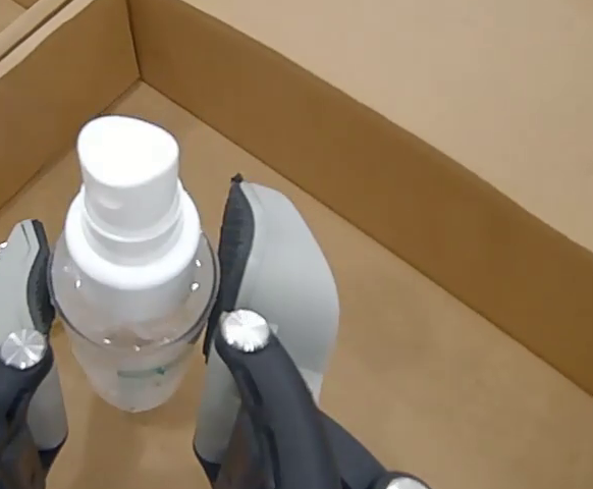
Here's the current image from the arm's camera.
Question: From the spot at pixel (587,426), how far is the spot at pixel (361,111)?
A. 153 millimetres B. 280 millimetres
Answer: A

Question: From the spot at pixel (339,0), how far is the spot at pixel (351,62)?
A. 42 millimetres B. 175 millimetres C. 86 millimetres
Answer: A

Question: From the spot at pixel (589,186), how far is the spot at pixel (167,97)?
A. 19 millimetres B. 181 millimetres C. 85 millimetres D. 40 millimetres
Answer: B

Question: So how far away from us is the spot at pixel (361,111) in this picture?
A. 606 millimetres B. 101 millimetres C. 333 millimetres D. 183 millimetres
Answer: D

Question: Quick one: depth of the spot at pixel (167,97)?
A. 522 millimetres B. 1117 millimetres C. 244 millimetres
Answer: C

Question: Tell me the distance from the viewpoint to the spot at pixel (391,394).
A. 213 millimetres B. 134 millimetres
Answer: A

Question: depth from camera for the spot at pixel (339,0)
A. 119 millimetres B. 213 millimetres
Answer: B

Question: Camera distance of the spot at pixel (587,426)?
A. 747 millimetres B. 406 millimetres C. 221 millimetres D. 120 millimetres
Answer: C

